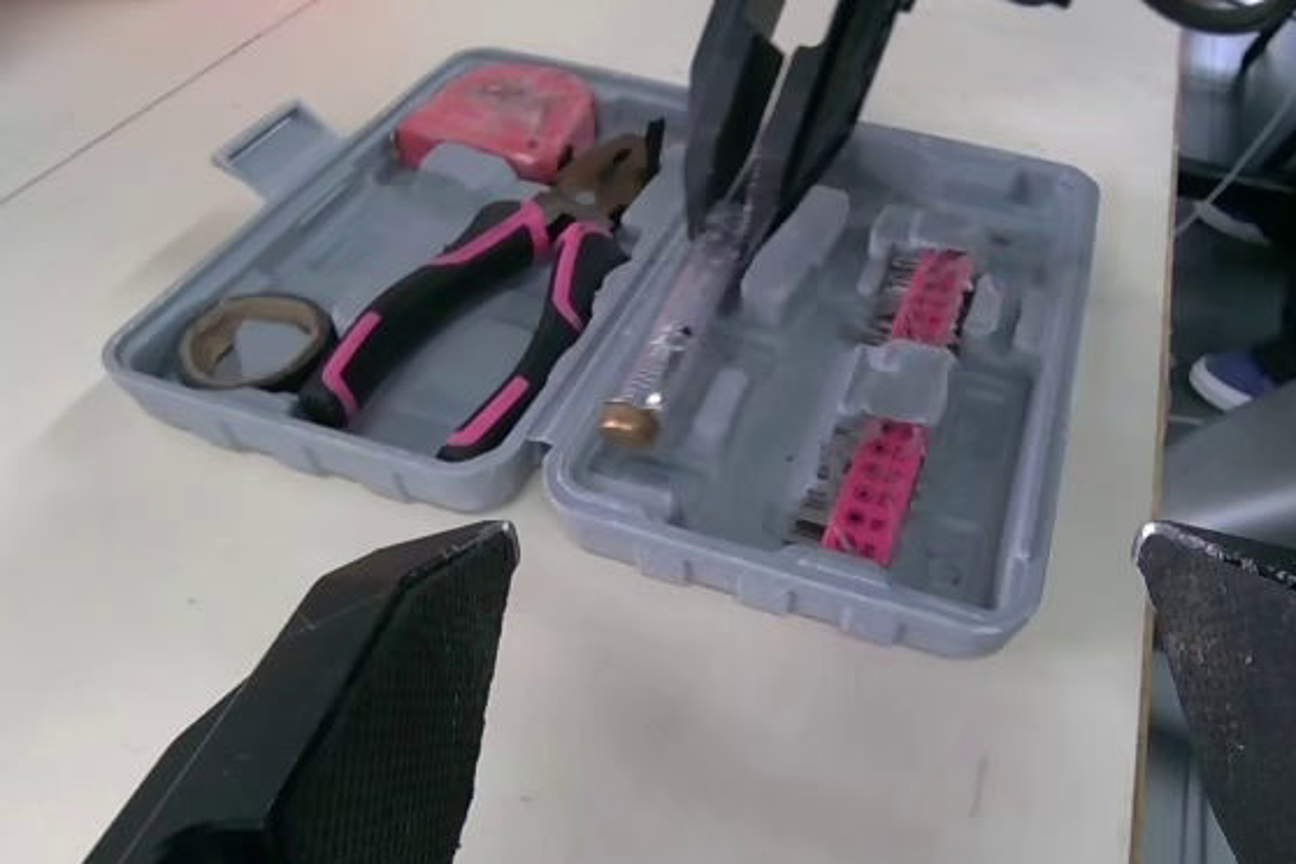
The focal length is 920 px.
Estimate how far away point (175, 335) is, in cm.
24.8
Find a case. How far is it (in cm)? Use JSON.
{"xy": [767, 602], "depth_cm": 20.8}
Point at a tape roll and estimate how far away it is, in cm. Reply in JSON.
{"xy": [254, 340], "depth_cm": 25.2}
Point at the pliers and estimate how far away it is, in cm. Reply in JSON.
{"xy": [428, 293], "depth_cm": 25.6}
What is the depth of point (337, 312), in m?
0.260
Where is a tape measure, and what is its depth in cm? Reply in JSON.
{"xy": [491, 117], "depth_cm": 31.7}
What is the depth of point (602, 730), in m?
0.191
